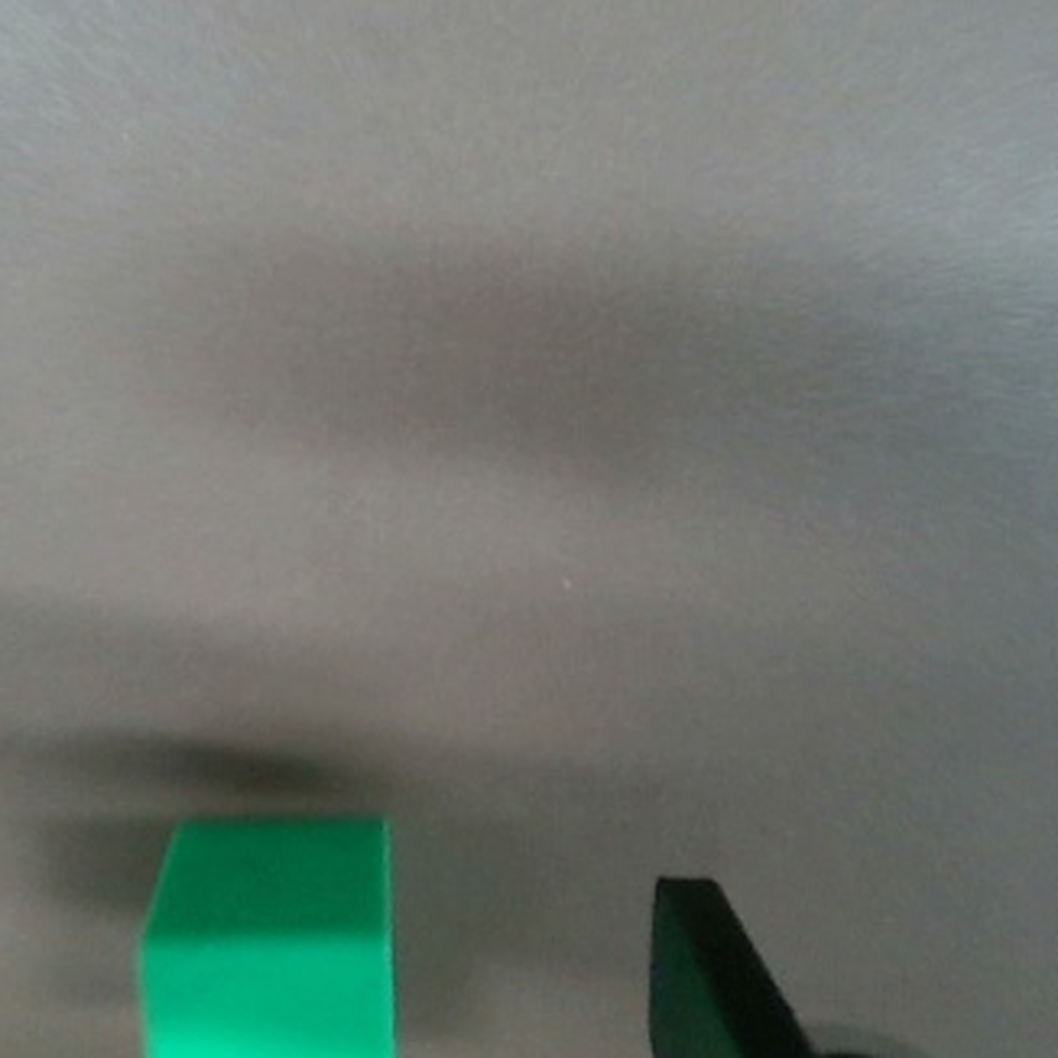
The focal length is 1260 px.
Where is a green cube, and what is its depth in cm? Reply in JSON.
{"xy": [264, 962], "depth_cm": 14.7}
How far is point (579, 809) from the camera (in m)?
0.19
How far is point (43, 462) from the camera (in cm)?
18.3
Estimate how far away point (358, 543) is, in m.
0.18
